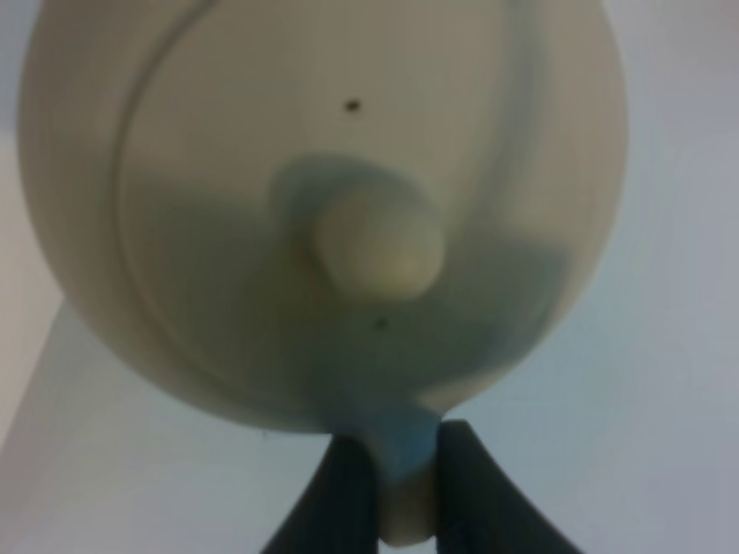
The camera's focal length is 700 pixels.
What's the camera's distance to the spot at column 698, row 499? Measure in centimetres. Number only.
33.5
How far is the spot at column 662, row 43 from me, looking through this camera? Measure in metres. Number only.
0.264
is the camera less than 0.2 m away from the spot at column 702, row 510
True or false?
False.
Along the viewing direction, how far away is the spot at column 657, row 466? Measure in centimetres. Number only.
33.6
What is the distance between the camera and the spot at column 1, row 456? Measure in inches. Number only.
13.5
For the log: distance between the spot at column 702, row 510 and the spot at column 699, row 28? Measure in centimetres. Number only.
21.9
